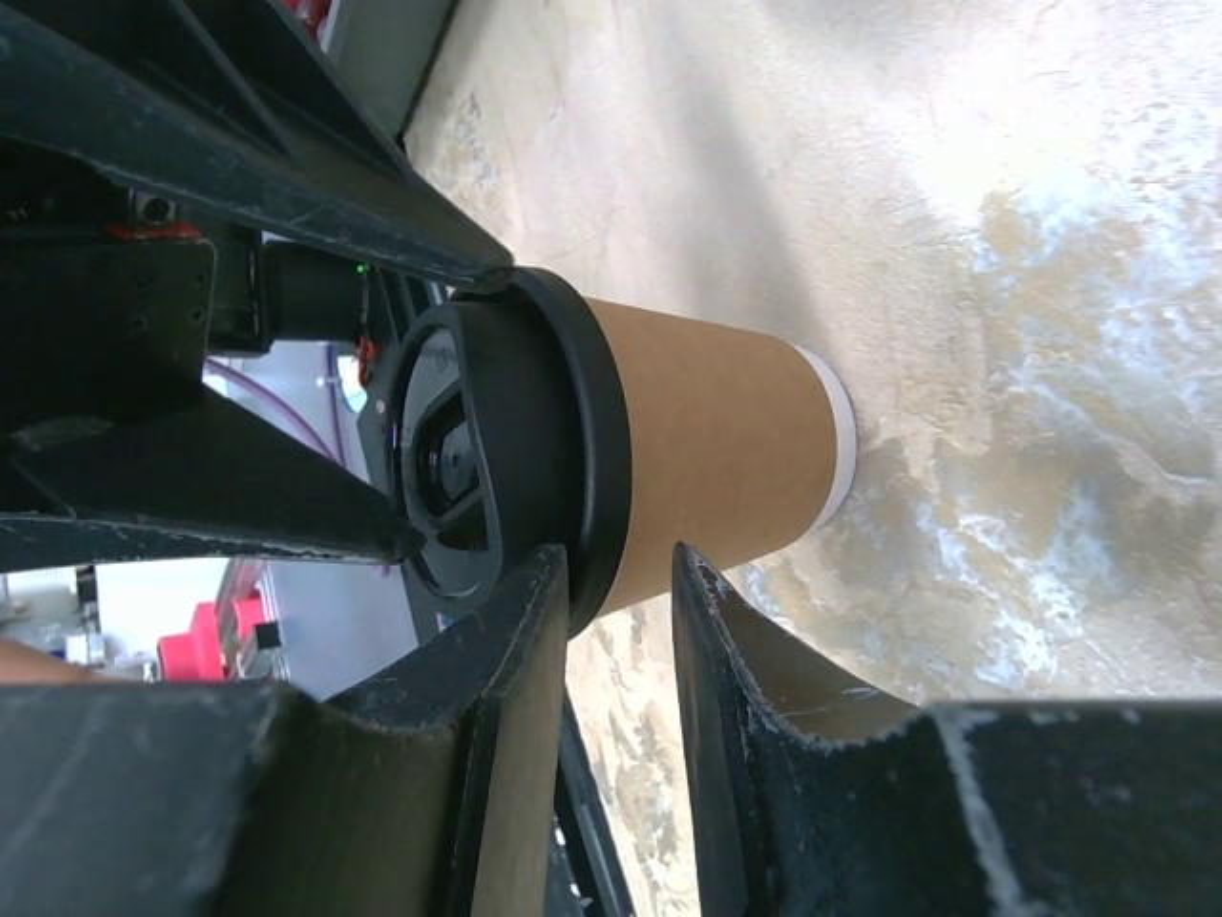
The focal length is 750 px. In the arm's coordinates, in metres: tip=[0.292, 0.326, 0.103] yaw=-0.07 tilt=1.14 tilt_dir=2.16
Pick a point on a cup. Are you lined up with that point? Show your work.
Cup: pixel (715, 440)
Going straight down, the gripper lands at: (618, 560)
Error right in the image ~ -0.001 m
Error up in the image ~ 0.023 m
Image right, in the arm's axes = (cos(yaw), sin(yaw)) = (cos(-0.07), sin(-0.07)) = (0.998, -0.070)
Image up, in the arm's axes = (-sin(yaw), cos(yaw)) = (0.070, 0.998)
Move = error right * image right + error up * image up = -0.001 * (0.998, -0.070) + 0.023 * (0.070, 0.998) = (0.001, 0.023) m
Goal = tip + move = (0.292, 0.326) + (0.001, 0.023) = (0.293, 0.349) m
Distance to move = sqrt(0.001**2 + 0.023**2) = 0.023 m
Lined up (within 0.02 m)? 0.023 >= 0.02, so no
